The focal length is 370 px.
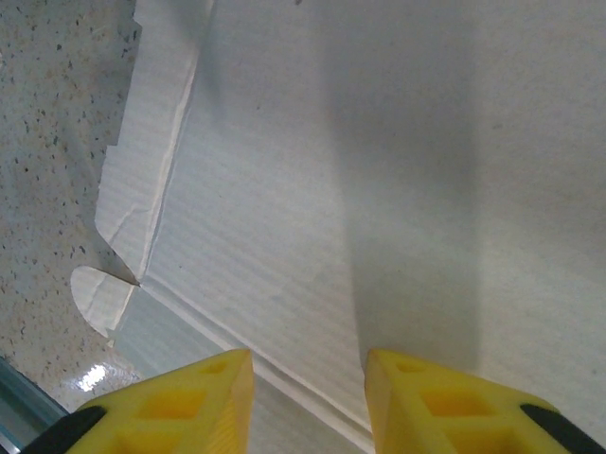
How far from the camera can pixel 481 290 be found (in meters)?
0.083

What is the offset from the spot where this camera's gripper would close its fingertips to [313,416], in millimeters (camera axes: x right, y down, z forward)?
(1, 19, 14)

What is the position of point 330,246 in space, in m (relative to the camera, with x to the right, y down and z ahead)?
(0.007, 0.004, 0.098)

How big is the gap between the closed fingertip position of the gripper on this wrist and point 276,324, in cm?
2.0

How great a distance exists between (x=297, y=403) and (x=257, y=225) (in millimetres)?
54

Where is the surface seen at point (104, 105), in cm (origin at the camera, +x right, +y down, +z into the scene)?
(-7.2, -4.5, 13.2)

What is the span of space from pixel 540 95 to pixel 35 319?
20.8 cm

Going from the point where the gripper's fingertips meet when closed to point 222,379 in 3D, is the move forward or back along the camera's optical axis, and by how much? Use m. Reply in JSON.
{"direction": "back", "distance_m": 0.020}

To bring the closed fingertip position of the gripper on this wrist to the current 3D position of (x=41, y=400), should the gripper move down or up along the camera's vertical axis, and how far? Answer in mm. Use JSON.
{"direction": "down", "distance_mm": 47}

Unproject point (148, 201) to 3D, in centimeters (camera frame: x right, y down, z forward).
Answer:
(-5.4, -1.0, 12.7)

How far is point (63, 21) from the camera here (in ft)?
0.451

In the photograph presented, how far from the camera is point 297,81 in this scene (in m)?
0.097

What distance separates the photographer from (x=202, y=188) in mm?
116

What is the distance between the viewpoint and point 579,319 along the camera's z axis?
7.5 cm

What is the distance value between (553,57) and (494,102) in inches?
0.50

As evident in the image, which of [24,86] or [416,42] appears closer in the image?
[416,42]

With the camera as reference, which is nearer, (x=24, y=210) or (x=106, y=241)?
(x=106, y=241)

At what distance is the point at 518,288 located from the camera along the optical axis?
0.260 ft

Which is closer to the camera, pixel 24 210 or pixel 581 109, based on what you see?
pixel 581 109

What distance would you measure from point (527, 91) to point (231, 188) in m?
0.078

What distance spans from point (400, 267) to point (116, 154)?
106 mm

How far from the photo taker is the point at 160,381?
0.073 meters

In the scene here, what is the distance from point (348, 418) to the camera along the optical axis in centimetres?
10.2

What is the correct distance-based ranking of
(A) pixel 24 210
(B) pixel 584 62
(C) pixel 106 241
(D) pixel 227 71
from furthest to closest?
1. (A) pixel 24 210
2. (C) pixel 106 241
3. (D) pixel 227 71
4. (B) pixel 584 62

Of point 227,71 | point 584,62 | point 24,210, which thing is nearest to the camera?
point 584,62

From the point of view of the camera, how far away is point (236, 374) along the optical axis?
0.076 metres
